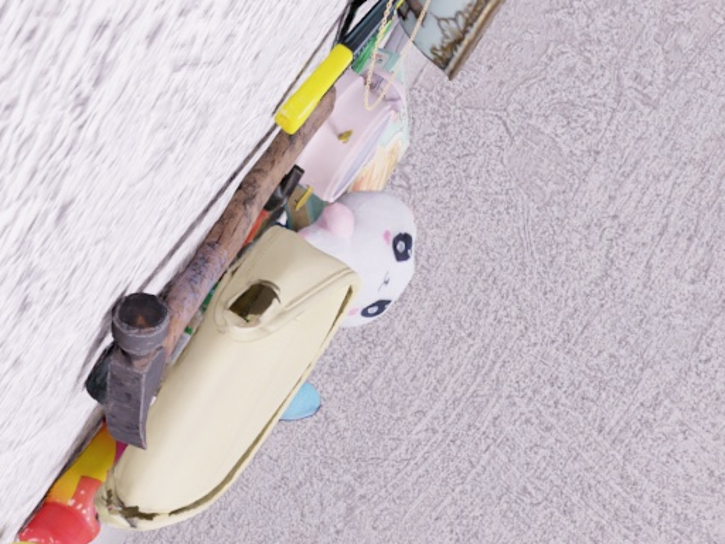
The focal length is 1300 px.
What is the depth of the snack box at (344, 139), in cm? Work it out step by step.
Edge pixels: (391, 51), (298, 227)
True size ≈ 20.2 cm
Size in pixels = √((391 − 298)² + (227 − 51)²) = 199 px
Distance = focal length × true size / size in pixels = 1300 × 20.2 / 199 = 132.0 cm
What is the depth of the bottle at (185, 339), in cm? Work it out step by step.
Edge pixels: (215, 283), (161, 384)
True size ≈ 9.9 cm
Size in pixels = √((215 − 161)² + (384 − 283)²) = 115 px
Distance = focal length × true size / size in pixels = 1300 × 9.9 / 115 = 111.9 cm
